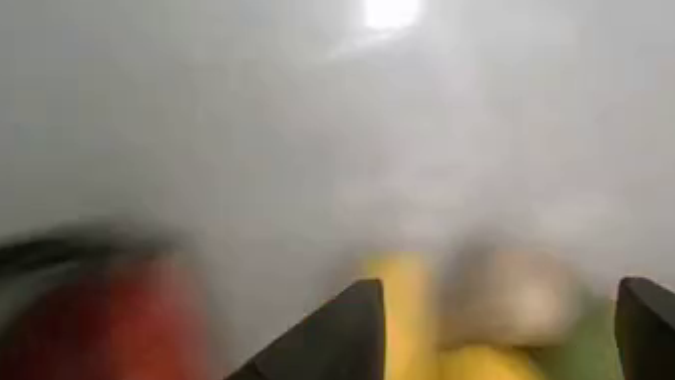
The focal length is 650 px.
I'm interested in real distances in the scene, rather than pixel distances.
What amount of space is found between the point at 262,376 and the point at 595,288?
0.29 meters

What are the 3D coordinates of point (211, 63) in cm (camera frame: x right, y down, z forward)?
(-5.1, -5.3, 28.5)

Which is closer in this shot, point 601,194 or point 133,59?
point 133,59

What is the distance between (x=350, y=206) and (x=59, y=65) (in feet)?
0.43

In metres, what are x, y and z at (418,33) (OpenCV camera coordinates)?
(0.038, -0.071, 0.294)

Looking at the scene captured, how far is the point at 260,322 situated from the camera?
302 millimetres

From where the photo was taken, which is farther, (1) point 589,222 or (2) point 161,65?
(1) point 589,222

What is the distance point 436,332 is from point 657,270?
0.13 meters

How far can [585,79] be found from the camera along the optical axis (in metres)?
0.31

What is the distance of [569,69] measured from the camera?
306 millimetres

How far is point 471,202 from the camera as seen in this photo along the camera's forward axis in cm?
30.8

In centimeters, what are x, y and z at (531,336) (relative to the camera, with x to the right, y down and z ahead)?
(8.8, 6.6, 28.4)

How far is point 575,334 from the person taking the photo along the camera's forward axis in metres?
0.29

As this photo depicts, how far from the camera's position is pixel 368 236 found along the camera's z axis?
30.3 cm

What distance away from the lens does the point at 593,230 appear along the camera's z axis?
0.32 metres

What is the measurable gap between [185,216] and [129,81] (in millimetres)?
60

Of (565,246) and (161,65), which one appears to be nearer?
(161,65)

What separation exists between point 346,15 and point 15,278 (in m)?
0.17

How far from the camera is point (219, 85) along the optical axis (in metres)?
0.29

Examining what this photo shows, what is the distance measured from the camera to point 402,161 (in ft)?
0.99

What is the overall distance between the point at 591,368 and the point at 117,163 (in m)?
0.23
